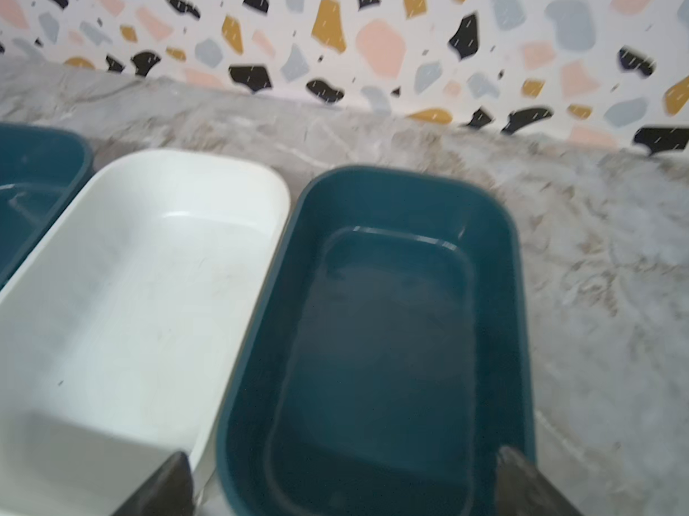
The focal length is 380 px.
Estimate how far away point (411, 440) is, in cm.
24.9
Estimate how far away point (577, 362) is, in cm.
28.4
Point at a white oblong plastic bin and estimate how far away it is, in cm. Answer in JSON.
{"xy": [80, 383], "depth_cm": 26.8}
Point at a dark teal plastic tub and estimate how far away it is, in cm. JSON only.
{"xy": [379, 397], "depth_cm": 26.3}
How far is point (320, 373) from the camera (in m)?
0.27
